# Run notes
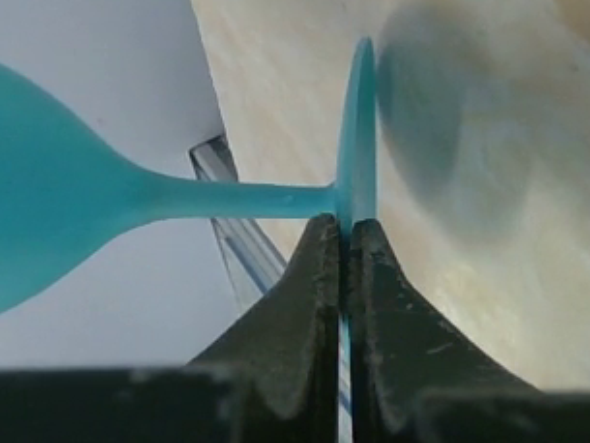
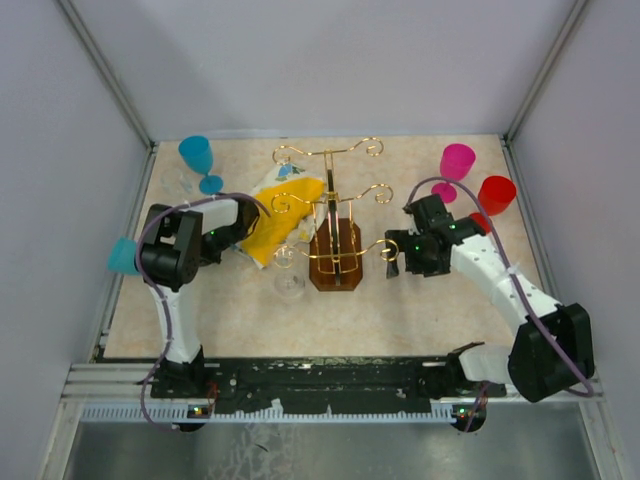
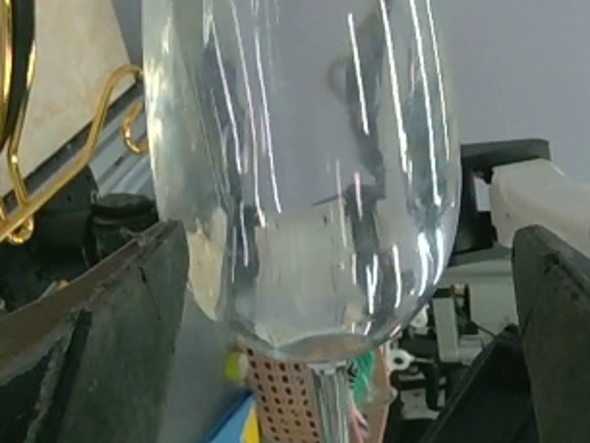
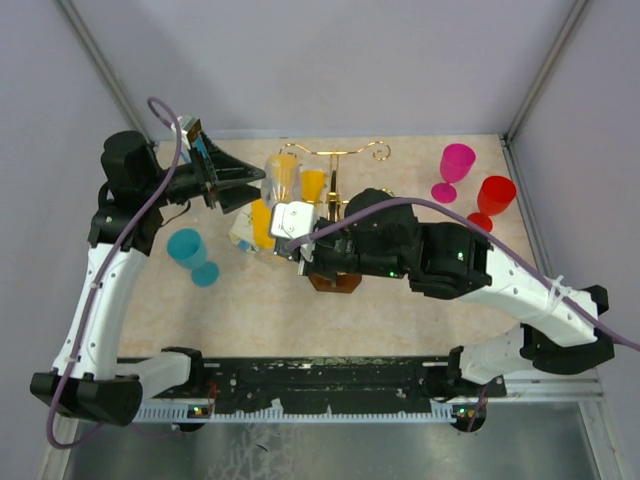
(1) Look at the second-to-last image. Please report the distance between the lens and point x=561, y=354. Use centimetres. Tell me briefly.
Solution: Looking through the camera, point x=561, y=354 is about 11.5 cm away.
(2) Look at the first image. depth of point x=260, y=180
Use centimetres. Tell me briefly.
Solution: The range from the camera to point x=260, y=180 is 37.5 cm.
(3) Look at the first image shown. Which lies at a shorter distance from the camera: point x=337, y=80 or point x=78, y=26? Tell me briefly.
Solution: Weighing point x=337, y=80 against point x=78, y=26 for camera distance, the nearer is point x=337, y=80.
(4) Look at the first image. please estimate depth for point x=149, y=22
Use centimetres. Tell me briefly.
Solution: The range from the camera to point x=149, y=22 is 39.8 cm.
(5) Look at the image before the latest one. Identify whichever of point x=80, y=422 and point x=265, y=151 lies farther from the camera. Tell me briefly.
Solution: Of point x=80, y=422 and point x=265, y=151, the one farther from the camera is point x=265, y=151.
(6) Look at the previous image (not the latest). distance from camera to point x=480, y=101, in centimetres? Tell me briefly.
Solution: Along the camera's viewing axis, point x=480, y=101 is 84.6 cm out.
